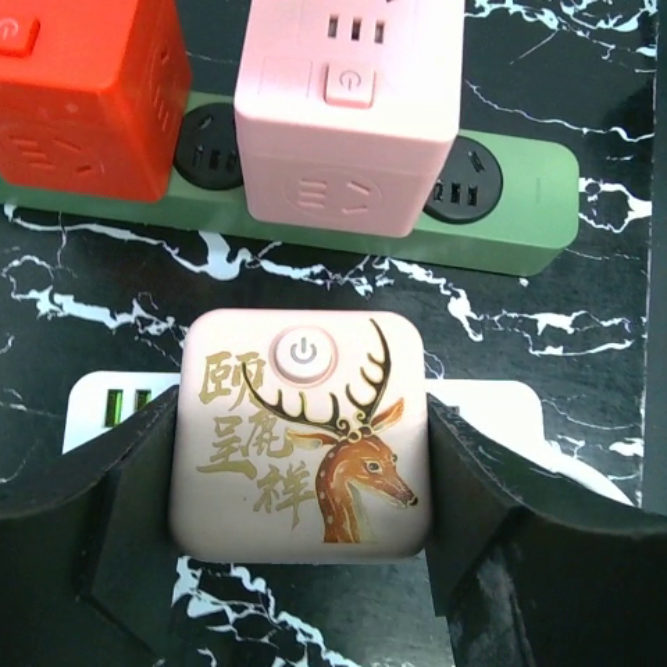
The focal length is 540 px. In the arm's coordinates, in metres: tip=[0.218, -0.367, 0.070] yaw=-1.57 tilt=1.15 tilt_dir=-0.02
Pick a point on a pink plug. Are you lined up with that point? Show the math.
Pink plug: at (348, 91)
Where the gripper would land if lowered straight down: (307, 408)
Gap right in the picture ~ 0.009 m
Gap up in the picture ~ 0.077 m
Picture right, in the arm's axes = (cos(yaw), sin(yaw)) = (cos(-1.57), sin(-1.57)) = (0.001, -1.000)
Picture up, in the arm's axes = (-sin(yaw), cos(yaw)) = (1.000, 0.001)
Move = gap right * picture right + gap up * picture up = 0.009 * (0.001, -1.000) + 0.077 * (1.000, 0.001) = (0.077, -0.009) m
Goal = tip + move = (0.218, -0.367) + (0.077, -0.009) = (0.295, -0.376) m
Distance to move = sqrt(0.077**2 + (-0.009)**2) = 0.078 m
Lined up (within 0.02 m)? 0.078 >= 0.02, so no
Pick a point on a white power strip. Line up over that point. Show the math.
White power strip: at (104, 396)
Where the gripper would land if lowered straight down: (307, 408)
Gap right in the picture ~ -0.066 m
Gap up in the picture ~ 0.007 m
Picture right, in the arm's axes = (cos(yaw), sin(yaw)) = (cos(-1.57), sin(-1.57)) = (0.001, -1.000)
Picture up, in the arm's axes = (-sin(yaw), cos(yaw)) = (1.000, 0.001)
Move = gap right * picture right + gap up * picture up = -0.066 * (0.001, -1.000) + 0.007 * (1.000, 0.001) = (0.007, 0.066) m
Goal = tip + move = (0.218, -0.367) + (0.007, 0.066) = (0.225, -0.301) m
Distance to move = sqrt(0.007**2 + 0.066**2) = 0.066 m
Already lined up (within 0.02 m)? 0.066 >= 0.02, so no
